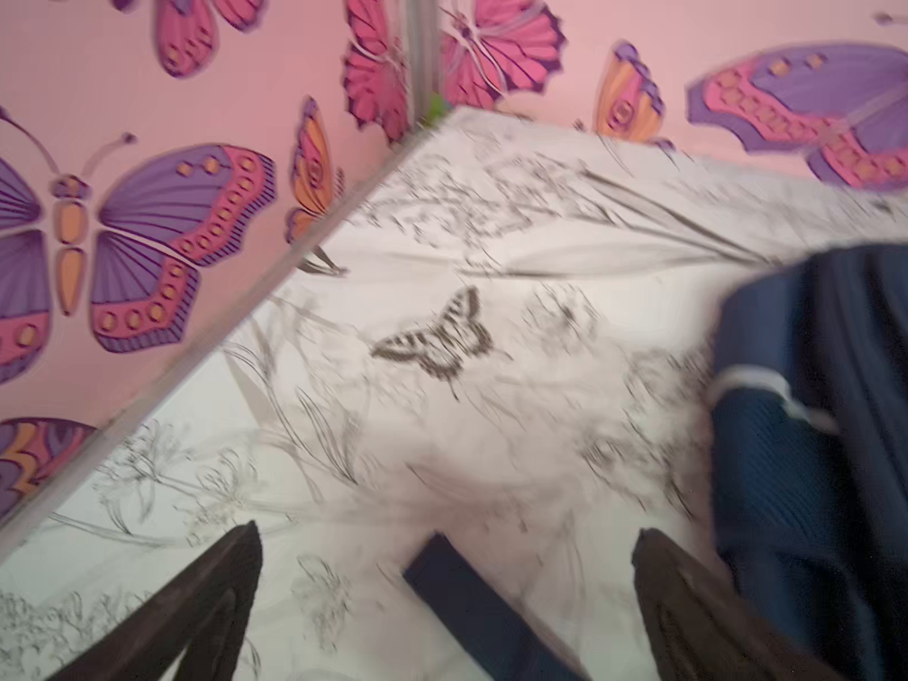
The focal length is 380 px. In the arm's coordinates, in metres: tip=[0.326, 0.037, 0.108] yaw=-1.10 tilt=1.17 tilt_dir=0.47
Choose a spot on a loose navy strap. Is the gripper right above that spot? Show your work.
Loose navy strap: at (469, 595)
Spot straight below the gripper: (451, 606)
Error right in the picture ≈ 0.008 m
Error up in the picture ≈ 0.005 m
Picture right, in the arm's axes = (cos(yaw), sin(yaw)) = (cos(-1.10), sin(-1.10)) = (0.454, -0.891)
Picture up, in the arm's axes = (-sin(yaw), cos(yaw)) = (0.891, 0.454)
Move = error right · picture right + error up · picture up = 0.008 · (0.454, -0.891) + 0.005 · (0.891, 0.454) = (0.008, -0.005) m
New position = tip + move = (0.326, 0.037) + (0.008, -0.005) = (0.334, 0.032) m
Distance to move = √(0.008² + (-0.005)²) = 0.009 m
Lined up (within 0.02 m)? 0.009 < 0.02, so yes
